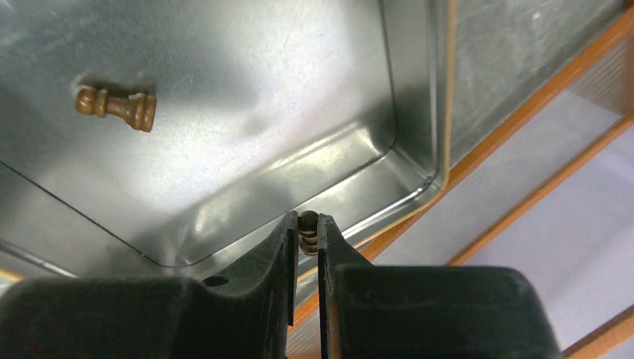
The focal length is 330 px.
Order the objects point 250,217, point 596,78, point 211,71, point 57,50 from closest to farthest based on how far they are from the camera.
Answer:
1. point 57,50
2. point 211,71
3. point 250,217
4. point 596,78

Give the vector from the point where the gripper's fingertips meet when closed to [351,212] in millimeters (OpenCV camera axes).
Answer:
(26, 5, 76)

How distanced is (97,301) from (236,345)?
0.02m

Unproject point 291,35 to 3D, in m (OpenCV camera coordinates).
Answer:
(-0.015, -0.067, 0.153)

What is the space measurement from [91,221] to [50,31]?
3.86 inches

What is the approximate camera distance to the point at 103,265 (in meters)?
0.18

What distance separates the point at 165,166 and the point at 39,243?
0.07 meters

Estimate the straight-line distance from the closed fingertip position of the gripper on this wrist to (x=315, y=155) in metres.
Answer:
0.07

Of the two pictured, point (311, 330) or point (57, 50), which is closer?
point (57, 50)

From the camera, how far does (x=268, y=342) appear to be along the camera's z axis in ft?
0.20

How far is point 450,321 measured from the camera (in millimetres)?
31

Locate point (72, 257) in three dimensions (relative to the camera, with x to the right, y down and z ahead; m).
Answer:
(-0.129, 0.041, 0.165)

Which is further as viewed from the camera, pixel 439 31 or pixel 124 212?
pixel 124 212

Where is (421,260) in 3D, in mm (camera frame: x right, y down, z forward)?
(115, 96, 378)

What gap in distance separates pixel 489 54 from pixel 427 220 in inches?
6.78

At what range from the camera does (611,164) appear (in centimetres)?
38.4

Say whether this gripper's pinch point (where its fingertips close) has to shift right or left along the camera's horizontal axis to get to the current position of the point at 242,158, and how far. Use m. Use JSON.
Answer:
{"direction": "left", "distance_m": 0.041}

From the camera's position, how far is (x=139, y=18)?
0.405ft

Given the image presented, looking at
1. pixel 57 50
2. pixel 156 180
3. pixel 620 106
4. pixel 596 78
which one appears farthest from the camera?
pixel 620 106

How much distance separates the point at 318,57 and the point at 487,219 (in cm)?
29.9

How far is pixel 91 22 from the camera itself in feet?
0.39

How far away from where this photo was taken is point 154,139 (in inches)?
6.19

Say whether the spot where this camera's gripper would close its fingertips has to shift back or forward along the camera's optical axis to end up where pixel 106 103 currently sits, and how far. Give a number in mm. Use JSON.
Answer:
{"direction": "back", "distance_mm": 20}

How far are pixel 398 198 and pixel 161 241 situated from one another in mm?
155

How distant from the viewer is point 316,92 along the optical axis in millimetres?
180

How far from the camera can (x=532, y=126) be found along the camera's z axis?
30.4 centimetres
